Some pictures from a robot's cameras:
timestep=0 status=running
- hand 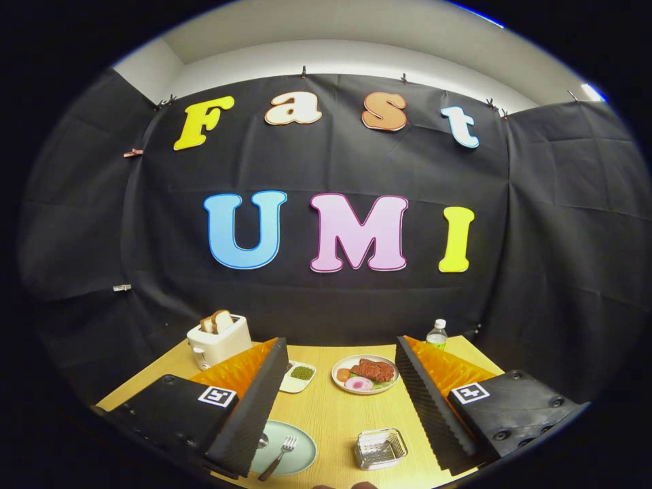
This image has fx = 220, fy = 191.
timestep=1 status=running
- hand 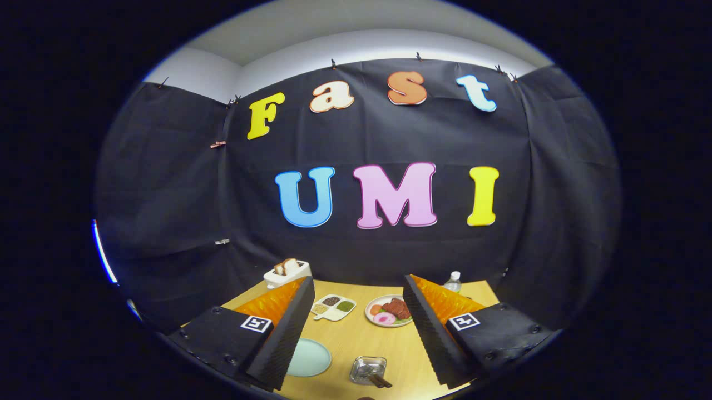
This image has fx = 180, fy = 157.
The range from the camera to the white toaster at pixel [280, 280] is 60.8 cm.
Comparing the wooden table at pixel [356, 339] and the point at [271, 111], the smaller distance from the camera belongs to the wooden table at pixel [356, 339].
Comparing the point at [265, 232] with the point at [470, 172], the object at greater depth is the point at [265, 232].
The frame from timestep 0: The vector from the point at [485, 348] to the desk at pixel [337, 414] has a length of 96.1 cm.
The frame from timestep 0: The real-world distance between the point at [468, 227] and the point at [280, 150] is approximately 84.8 cm.
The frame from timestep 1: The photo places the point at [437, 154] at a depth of 72.0 cm.
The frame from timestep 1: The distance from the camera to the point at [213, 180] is 88.8 cm.
